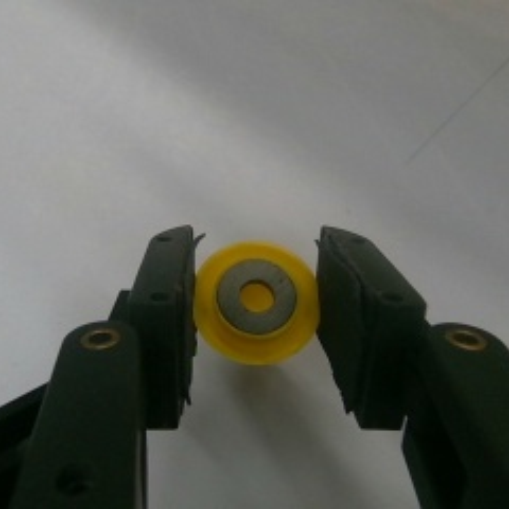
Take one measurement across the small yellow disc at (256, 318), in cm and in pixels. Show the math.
Physical span ≈ 2.3 cm
Endpoints: (256, 242), (256, 363)
Span in the image = 363 - 242 = 121 px
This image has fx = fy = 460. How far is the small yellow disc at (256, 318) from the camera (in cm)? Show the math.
Distance from the camera = focal length · physical span / span in the image = 460 · 2.3 / 121 = 8.7 cm
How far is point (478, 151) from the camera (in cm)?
16.1
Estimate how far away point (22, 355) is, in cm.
13.0
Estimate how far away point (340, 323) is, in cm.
8.3
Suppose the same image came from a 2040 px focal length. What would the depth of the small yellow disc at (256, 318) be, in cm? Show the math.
Distance from the camera = focal length · physical span / span in the image = 2040 · 2.3 / 121 = 38.8 cm
